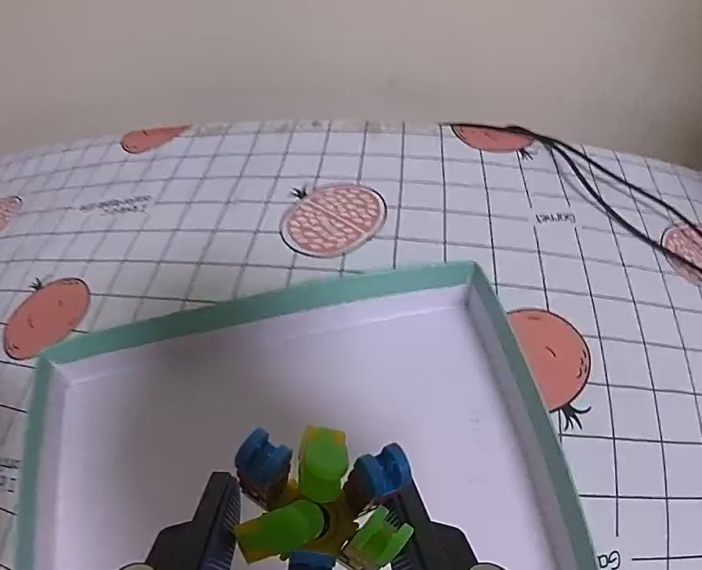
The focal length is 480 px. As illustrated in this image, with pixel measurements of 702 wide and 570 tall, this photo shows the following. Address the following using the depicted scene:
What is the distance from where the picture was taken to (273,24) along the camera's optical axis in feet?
1.166

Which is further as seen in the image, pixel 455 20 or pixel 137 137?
pixel 137 137

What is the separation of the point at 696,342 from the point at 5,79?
25.40 inches

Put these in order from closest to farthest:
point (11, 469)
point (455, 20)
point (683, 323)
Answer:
point (11, 469) < point (683, 323) < point (455, 20)

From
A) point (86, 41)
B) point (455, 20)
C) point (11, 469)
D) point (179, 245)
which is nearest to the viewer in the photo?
point (11, 469)

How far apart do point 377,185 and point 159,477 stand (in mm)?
227

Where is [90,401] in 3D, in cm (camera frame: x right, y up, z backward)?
(-13.6, -5.8, -22.1)

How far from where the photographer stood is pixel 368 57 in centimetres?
36.8

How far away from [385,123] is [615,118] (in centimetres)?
20.6

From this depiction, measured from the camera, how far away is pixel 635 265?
269mm

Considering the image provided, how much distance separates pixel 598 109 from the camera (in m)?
0.362

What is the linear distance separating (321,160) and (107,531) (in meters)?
0.278

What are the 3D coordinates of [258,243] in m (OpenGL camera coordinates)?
(-0.057, 0.026, -0.293)

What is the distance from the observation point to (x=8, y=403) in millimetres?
226

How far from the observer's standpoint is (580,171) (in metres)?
0.330

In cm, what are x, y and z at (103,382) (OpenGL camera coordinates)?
(-13.1, -4.9, -22.7)

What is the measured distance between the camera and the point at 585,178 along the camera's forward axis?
0.325 metres

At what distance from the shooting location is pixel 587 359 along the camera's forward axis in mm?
228

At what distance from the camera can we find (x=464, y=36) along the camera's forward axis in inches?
13.56

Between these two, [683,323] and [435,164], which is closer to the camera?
[683,323]

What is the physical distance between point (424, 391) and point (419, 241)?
102mm

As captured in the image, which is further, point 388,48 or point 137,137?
point 137,137

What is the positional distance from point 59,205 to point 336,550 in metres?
0.377
